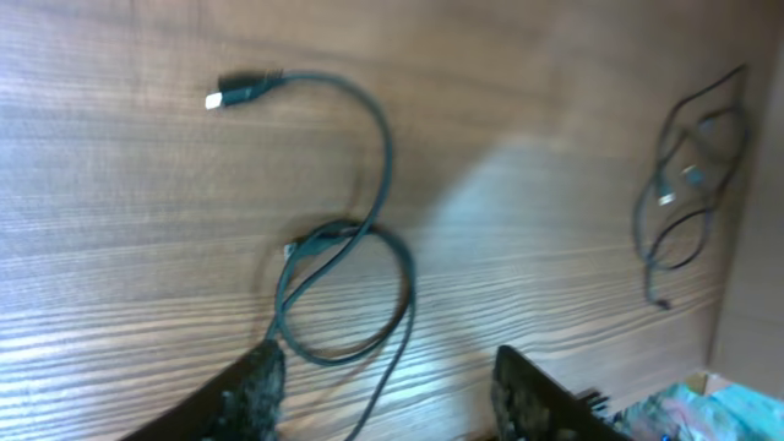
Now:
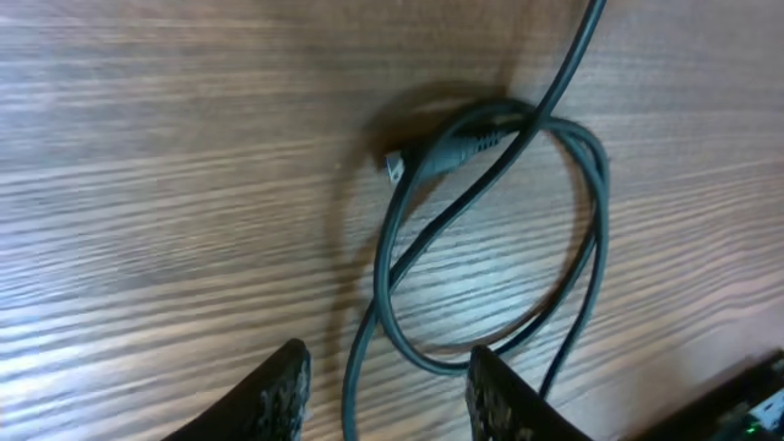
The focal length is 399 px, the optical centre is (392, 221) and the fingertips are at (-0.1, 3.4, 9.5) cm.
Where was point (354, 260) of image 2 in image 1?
[268, 295]
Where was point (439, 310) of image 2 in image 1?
[315, 327]
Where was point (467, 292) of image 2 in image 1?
[333, 318]
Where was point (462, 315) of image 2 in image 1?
[331, 332]
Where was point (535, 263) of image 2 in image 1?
[375, 306]
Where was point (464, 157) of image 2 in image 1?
[325, 248]
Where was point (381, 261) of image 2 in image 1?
[278, 296]
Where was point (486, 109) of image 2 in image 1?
[337, 226]
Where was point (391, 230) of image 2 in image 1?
[284, 280]
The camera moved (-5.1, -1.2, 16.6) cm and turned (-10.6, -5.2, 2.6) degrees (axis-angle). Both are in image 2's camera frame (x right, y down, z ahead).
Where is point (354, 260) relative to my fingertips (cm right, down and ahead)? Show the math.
In image 1: (268, 295)
Lens distortion: small
With the camera's turn undone = (268, 295) rotated by (10.6, 5.2, -2.6) degrees = (310, 224)
Disparity in x = 310 − 354 = -44 px
Pixels from centre = 310 − 392 = -82 px
Depth = (focal length × move right − pixels from centre × move ahead) / disparity = (399 × (-5.1) − (-82) × 16.6) / (-44) = (-2034.9 − (-1361.2)) / (-44) = -673.7 / (-44) = 15.3 cm
Right of the camera = (x − centre x) × depth / focal length = (354 − 392) × 15.3 / 399 = -1.5 cm
Down from the camera = (y − centre y) × depth / focal length = (260 − 221) × 15.3 / 399 = 1.5 cm
From the fingertips = (right, down, depth) − fingertips = (-1.5, 1.5, 15.3) − (-0.1, 3.4, 9.5) = (-1.4, -1.9, 5.8) cm
Is that point where the fingertips would close? no
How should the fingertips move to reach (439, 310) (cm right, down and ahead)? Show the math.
In image 1: (315, 327)
Lens distortion: small
With the camera's turn undone = (315, 327) rotated by (10.6, 5.2, -2.6) degrees = (357, 252)
Disparity in x = 357 − 439 = -82 px
Pixels from centre = 357 − 392 = -35 px
Depth = (focal length × move right − pixels from centre × move ahead) / disparity = (399 × (-5.1) − (-35) × 16.6) / (-82) = (-2034.9 − (-581)) / (-82) = -1453.9 / (-82) = 17.7 cm
Right of the camera = (x − centre x) × depth / focal length = (439 − 392) × 17.7 / 399 = 2.1 cm
Down from the camera = (y − centre y) × depth / focal length = (310 − 221) × 17.7 / 399 = 3.9 cm
From the fingertips = (right, down, depth) − fingertips = (2.1, 3.9, 17.7) − (-0.1, 3.4, 9.5) = (2.2, 0.5, 8.2) cm
Is that point where the fingertips would close? no
